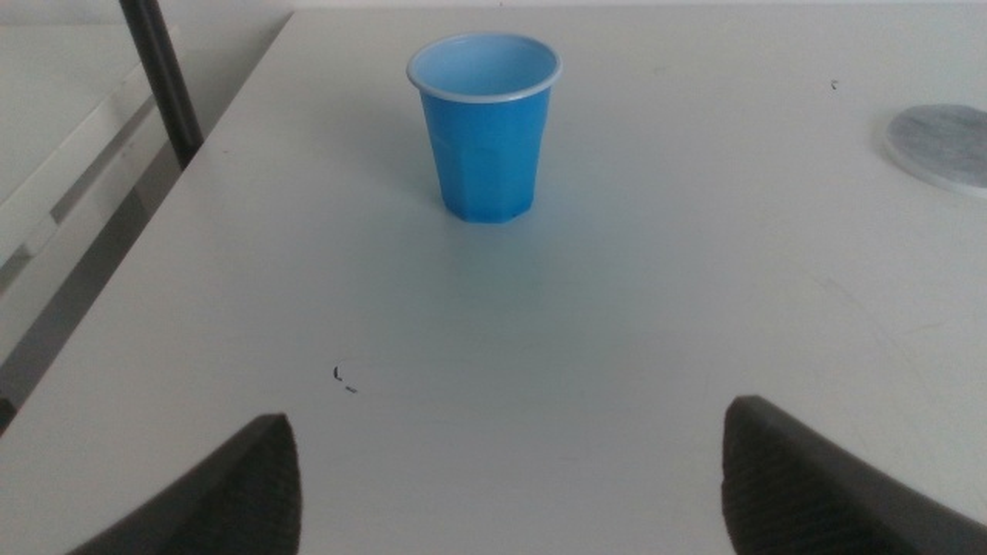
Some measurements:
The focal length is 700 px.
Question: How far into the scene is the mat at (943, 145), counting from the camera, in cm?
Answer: ~40.5 cm

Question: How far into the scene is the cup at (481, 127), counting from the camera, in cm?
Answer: ~32.6 cm

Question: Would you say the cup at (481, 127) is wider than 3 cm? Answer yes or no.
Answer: yes

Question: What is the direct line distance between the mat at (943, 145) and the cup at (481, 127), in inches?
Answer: ~10.9 in

